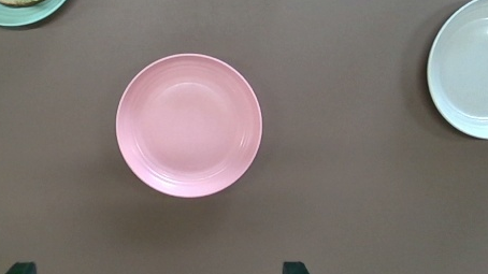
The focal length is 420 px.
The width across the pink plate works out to 0.197 m.
